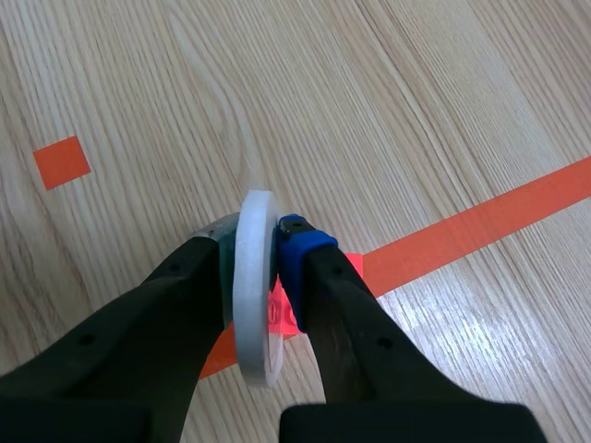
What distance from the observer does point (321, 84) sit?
198 millimetres

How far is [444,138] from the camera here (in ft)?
0.652

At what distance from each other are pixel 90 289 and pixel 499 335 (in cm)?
18.9

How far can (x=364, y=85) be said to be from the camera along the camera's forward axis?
0.201 meters

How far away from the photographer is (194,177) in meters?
0.174

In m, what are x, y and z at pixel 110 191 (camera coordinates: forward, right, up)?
(0.167, -0.089, 0.013)

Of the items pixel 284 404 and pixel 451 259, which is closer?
pixel 284 404

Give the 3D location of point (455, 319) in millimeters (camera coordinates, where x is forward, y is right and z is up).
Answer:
(172, 74, -48)

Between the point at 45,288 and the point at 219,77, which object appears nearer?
the point at 45,288

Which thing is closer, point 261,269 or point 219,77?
point 261,269

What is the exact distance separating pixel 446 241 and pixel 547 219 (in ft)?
0.203

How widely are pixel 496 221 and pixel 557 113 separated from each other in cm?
8.6

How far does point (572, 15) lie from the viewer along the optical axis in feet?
0.784

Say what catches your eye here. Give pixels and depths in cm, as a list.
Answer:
- tile (256, 305): 9.2 cm

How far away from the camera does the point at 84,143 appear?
0.172m

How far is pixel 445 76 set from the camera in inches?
8.29

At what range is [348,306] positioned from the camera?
0.076 m

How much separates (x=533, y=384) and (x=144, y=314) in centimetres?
18.1
